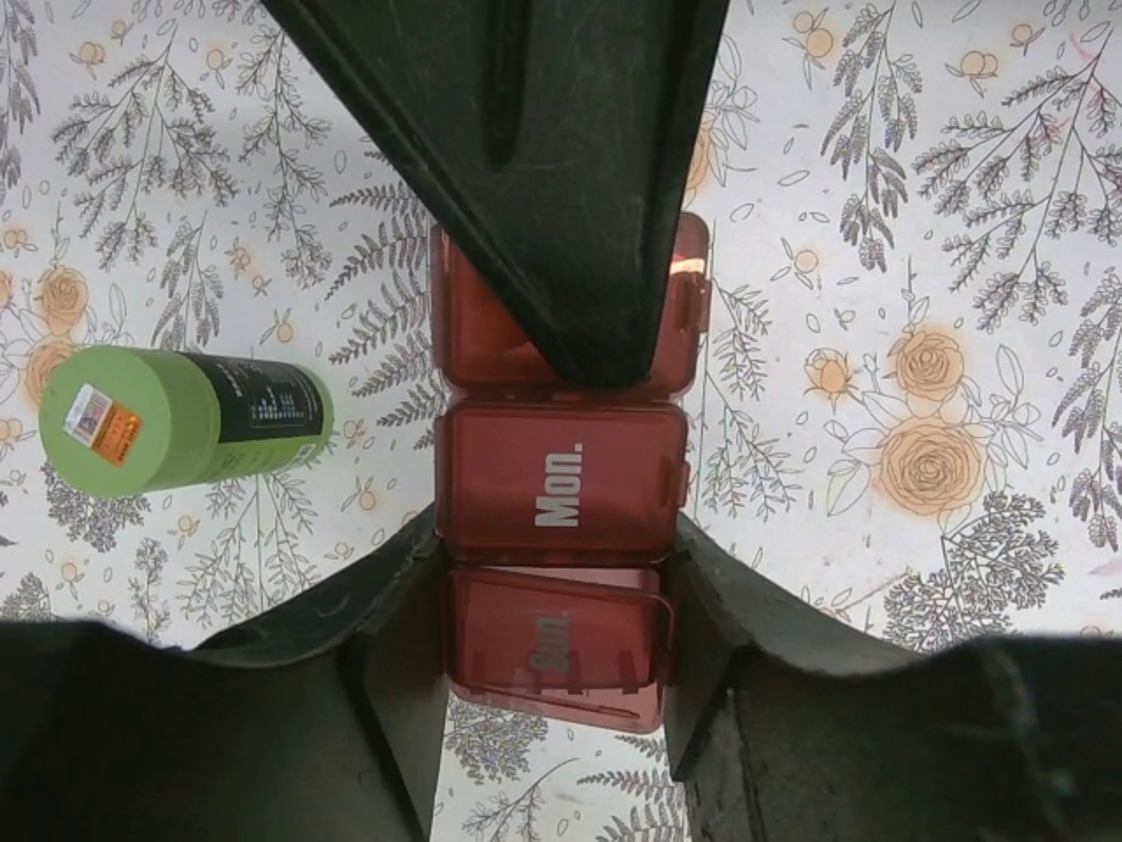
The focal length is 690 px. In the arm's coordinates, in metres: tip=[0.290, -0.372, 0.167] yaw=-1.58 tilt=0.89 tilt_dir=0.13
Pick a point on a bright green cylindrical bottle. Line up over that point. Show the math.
Bright green cylindrical bottle: pixel (177, 416)
Where the gripper would land: (554, 516)
Gap right in the image ≈ -0.131 m
Gap up in the image ≈ 0.023 m
Image right, in the arm's axes = (cos(yaw), sin(yaw)) = (cos(-1.58), sin(-1.58)) = (-0.009, -1.000)
Image up, in the arm's axes = (-sin(yaw), cos(yaw)) = (1.000, -0.009)
Move = gap right × image right + gap up × image up = -0.131 × (-0.009, -1.000) + 0.023 × (1.000, -0.009) = (0.024, 0.131) m
Goal = tip + move = (0.290, -0.372) + (0.024, 0.131) = (0.314, -0.241) m
Length of the move = √(0.024² + 0.131²) = 0.133 m
Lined up before the move (within 0.02 m)? 0.133 ≥ 0.02, so no
